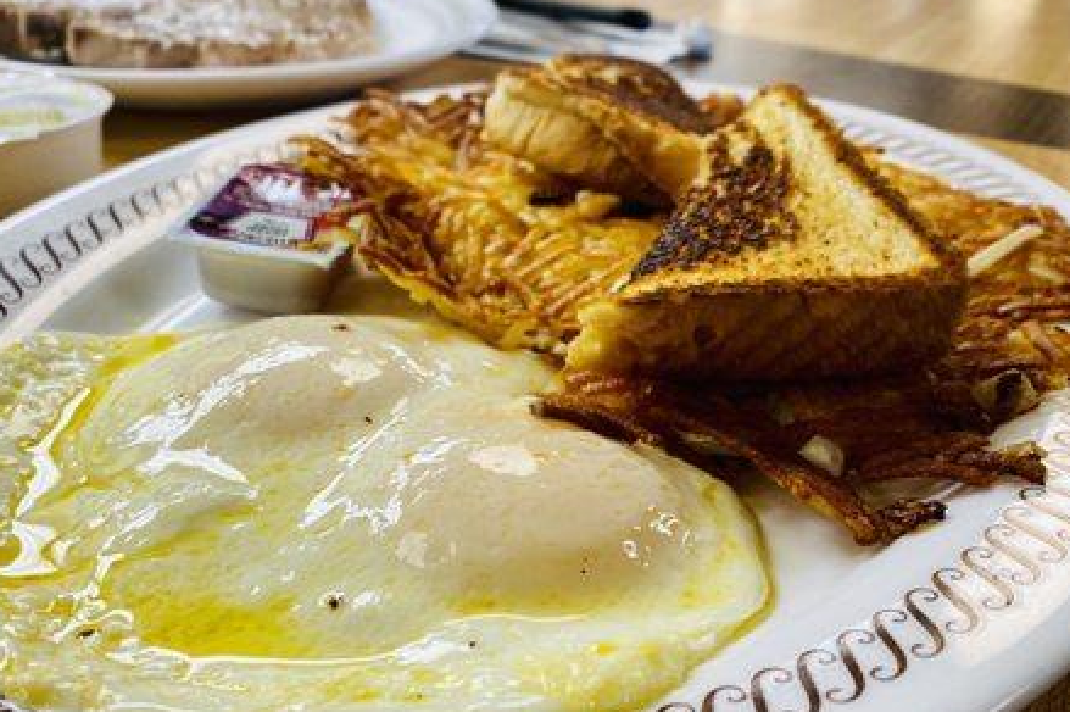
camera-to-golden toast at <600, 125> distance: 471 mm
straight-line distance the surface at <934, 583> to the fried egg at <318, 542>: 127 mm
measured depth of the toast slice at <778, 267>: 409 mm
the small white plastic cup at <15, 137> depth: 497 mm
the surface at <934, 583> distance to camera: 336 mm
the fried egg distance from viewpoint: 361 mm
the surface at <193, 374> z-depth: 401 mm
the surface at <798, 157> distance from lens: 457 mm
